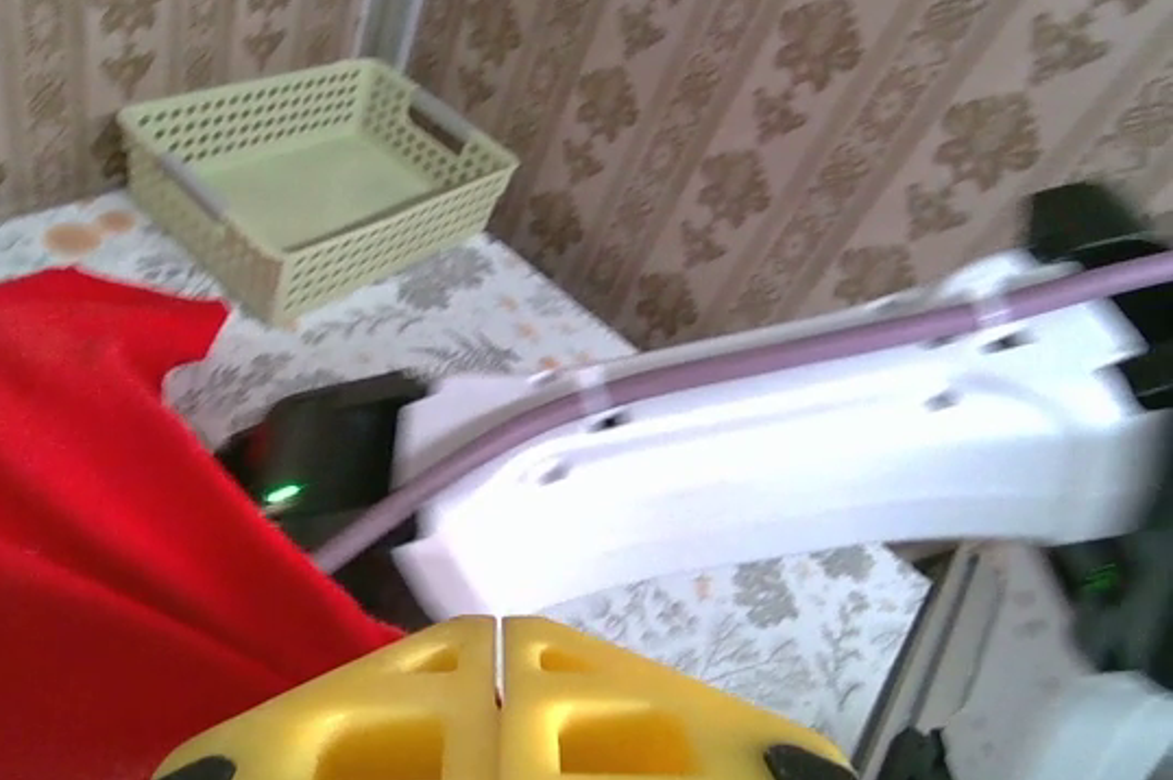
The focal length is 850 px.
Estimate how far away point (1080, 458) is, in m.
0.20
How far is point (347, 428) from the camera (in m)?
0.25
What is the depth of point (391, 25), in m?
0.87
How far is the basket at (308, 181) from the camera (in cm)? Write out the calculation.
True size ~ 31.7 cm
Edges: (159, 223), (507, 151)
Size in the image = sqrt((507 - 159)**2 + (223 - 151)**2) = 355 px
Distance from the camera = focal length * true size / size in the image = 850 * 31.7 / 355 = 75.9 cm
